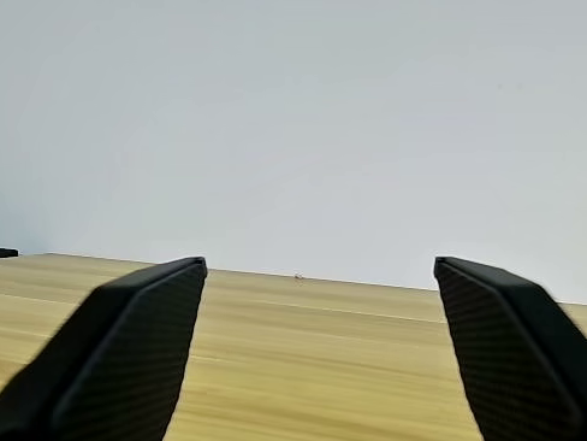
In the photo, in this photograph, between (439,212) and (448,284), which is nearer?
(448,284)

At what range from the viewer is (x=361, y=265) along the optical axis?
70.6cm

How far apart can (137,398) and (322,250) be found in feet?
2.141

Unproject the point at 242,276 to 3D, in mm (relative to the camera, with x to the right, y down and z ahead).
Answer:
(-103, 114, 749)

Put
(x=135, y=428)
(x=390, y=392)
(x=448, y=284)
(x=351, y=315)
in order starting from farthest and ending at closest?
(x=351, y=315), (x=390, y=392), (x=448, y=284), (x=135, y=428)

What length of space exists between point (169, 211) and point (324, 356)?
518mm

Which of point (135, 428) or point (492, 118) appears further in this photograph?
point (492, 118)

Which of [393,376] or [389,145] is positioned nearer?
[393,376]

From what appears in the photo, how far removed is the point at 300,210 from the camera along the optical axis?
27.76 inches

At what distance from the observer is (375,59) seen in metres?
0.625

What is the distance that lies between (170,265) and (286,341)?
0.350 metres

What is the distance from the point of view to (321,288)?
675 millimetres

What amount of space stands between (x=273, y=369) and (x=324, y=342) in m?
0.085

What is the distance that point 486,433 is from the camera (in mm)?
72

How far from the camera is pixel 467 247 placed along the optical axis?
0.638 m

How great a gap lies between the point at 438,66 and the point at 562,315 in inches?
25.08

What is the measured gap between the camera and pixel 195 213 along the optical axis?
766mm

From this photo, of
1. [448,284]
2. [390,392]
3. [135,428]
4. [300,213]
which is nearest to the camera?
[135,428]

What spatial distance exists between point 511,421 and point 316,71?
663 millimetres

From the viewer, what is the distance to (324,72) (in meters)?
0.652

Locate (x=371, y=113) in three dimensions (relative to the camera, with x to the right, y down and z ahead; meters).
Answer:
(0.137, -0.188, 0.642)

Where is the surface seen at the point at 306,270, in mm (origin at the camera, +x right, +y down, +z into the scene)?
(26, 102, 736)

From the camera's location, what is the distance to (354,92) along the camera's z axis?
25.33 inches
